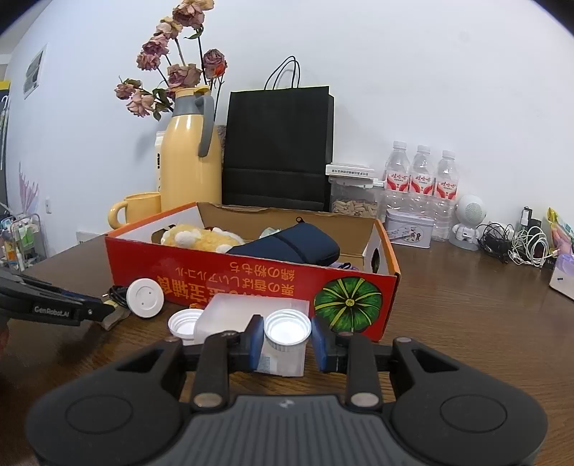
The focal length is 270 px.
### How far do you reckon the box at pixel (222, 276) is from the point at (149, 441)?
20.4 cm

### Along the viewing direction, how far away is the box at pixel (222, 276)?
23.9 cm

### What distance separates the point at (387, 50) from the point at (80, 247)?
85.2 cm

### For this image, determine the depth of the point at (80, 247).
42.8 cm

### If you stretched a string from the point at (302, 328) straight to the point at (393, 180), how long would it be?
54.1 cm

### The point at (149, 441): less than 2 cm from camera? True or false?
false

